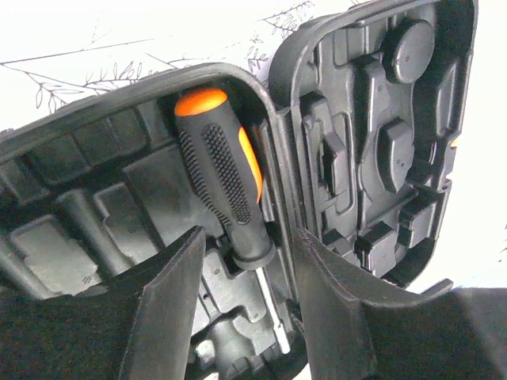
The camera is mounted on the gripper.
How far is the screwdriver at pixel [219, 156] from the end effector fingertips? 0.040 meters
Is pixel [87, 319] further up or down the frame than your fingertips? down
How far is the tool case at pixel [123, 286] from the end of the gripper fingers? 0.077 meters
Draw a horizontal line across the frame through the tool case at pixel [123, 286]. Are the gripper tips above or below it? above
